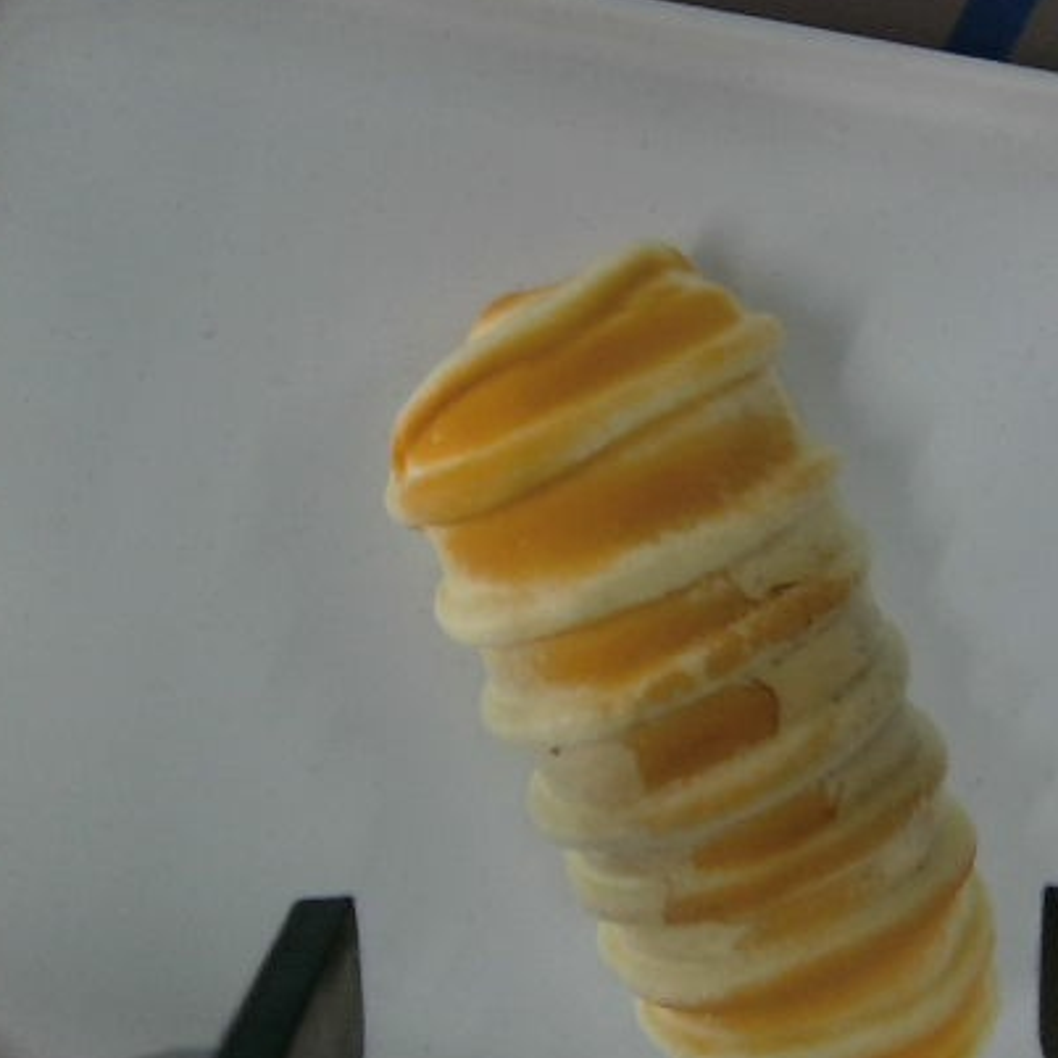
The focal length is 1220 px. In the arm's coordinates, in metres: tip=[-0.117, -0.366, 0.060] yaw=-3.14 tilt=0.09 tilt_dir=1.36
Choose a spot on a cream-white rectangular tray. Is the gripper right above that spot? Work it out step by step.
Cream-white rectangular tray: pixel (196, 177)
Where the gripper would land: (685, 847)
Gap right in the image ≈ -0.077 m
Gap up in the image ≈ 0.100 m
Image right, in the arm's axes = (cos(yaw), sin(yaw)) = (cos(-3.14), sin(-3.14)) = (-1.000, -0.002)
Image up, in the arm's axes = (-sin(yaw), cos(yaw)) = (0.002, -1.000)
Move = gap right × image right + gap up × image up = -0.077 × (-1.000, -0.002) + 0.100 × (0.002, -1.000) = (0.077, -0.100) m
New position = tip + move = (-0.117, -0.366) + (0.077, -0.100) = (-0.040, -0.466) m
Distance to move = √(0.077² + (-0.100)²) = 0.126 m
Lined up (within 0.02 m)? 0.126 ≥ 0.02, so no
